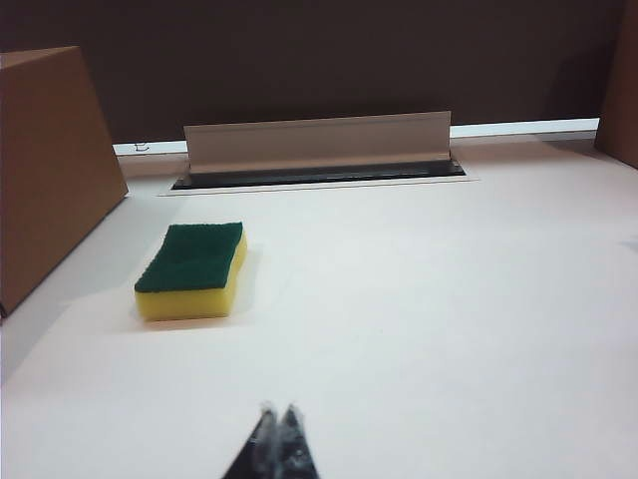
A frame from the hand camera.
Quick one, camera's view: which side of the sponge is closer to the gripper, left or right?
right
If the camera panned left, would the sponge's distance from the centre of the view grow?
no
